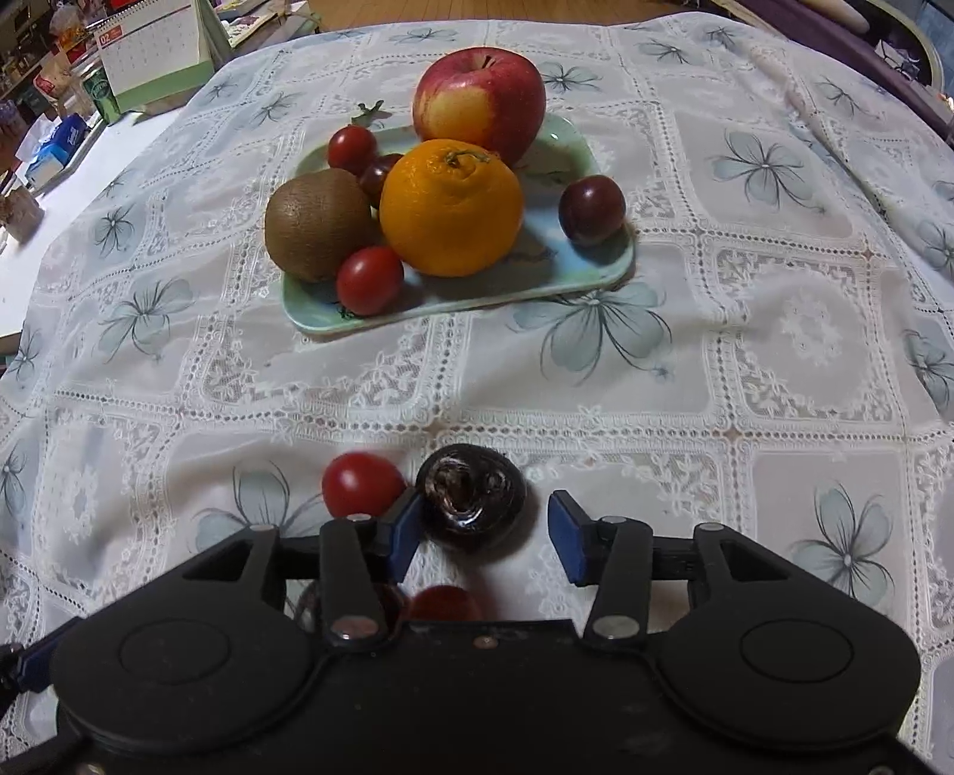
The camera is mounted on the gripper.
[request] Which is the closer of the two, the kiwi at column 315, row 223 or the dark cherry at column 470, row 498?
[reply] dark cherry
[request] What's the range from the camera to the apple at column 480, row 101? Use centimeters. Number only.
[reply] 18.9
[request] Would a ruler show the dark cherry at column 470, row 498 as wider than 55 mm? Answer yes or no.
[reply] No.
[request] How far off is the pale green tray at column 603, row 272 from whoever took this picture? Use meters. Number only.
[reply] 0.225
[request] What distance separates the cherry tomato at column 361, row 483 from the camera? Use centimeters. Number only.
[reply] 15.8
